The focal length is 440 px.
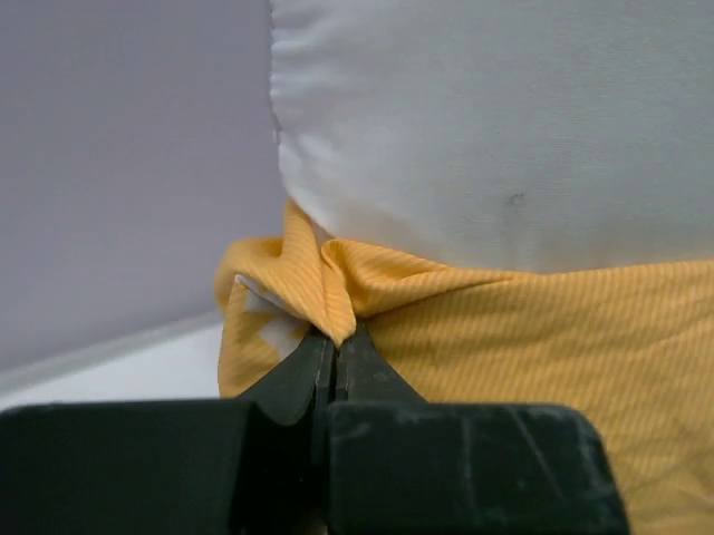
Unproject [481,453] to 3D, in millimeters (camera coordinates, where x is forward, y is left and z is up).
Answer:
(31, -9, -13)

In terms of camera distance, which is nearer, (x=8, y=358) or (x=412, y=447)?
(x=412, y=447)

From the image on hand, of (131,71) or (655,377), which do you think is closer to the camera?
(655,377)

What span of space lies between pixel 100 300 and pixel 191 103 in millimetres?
336

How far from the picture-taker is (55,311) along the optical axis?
2.067 ft

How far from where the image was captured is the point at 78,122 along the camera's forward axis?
0.493 m

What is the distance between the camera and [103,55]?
0.466 meters

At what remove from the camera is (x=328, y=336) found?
11.5 centimetres

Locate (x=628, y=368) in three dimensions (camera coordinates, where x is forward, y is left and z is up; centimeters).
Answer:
(13.6, -8.5, -3.0)

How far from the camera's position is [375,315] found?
0.437 ft

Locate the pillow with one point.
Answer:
(502, 134)

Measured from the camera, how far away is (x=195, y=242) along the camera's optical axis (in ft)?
2.358

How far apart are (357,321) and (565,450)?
0.101 metres

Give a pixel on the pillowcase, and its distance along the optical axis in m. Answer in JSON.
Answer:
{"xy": [324, 289], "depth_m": 0.123}

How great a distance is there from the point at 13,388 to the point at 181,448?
77.1cm

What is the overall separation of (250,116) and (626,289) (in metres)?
0.603

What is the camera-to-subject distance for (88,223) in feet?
1.899

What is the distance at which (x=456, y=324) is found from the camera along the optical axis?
133 mm

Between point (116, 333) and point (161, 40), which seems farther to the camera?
point (116, 333)
